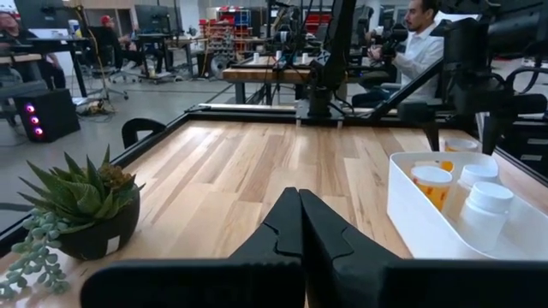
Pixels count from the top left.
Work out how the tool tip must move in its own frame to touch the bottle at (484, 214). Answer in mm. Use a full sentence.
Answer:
Along the gripper's own axes, the bottle at (484, 214) is offset from the fingertips by 214 mm to the right, 105 mm down and 161 mm forward.
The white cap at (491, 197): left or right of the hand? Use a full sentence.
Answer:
To center on the white cap at (491, 197), the arm must translate right.
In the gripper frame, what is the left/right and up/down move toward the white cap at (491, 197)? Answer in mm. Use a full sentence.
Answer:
It's 217 mm to the right and 85 mm down in the gripper's frame.
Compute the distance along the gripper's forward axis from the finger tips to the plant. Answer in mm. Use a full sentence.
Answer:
Along the gripper's pointing direction, the plant lies ahead of the fingertips by 138 mm.
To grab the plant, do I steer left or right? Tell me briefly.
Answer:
Measured against the claw, the plant lies left.
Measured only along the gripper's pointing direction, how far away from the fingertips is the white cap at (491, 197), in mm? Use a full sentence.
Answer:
In the gripper's forward direction, the gap from the tips to the white cap at (491, 197) measures 162 mm.
